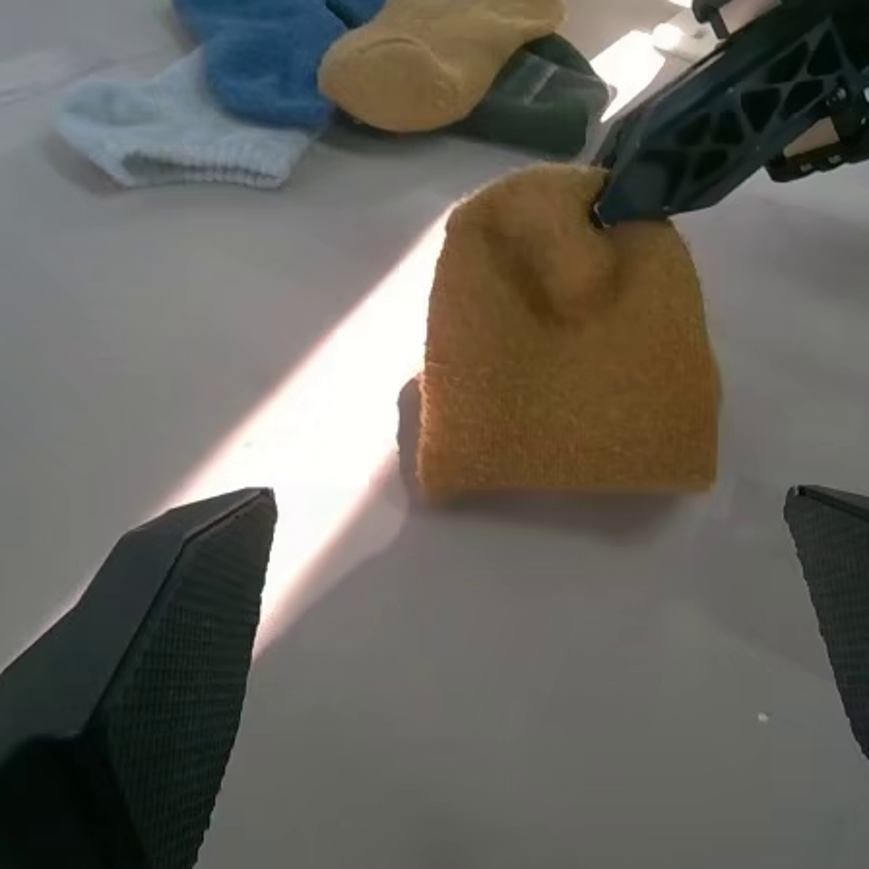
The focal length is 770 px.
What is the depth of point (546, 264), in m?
0.189
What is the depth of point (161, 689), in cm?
6.6
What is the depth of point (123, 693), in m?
0.061
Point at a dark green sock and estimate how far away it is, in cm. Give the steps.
Location: (546, 99)
Edges: (499, 76), (582, 148)
Span in the image = √((582 − 499)² + (148 − 76)²) = 110 px
Physical span ≈ 5.4 cm
Depth = focal length × physical span / span in the image = 770 × 5.4 / 110 = 37.8 cm
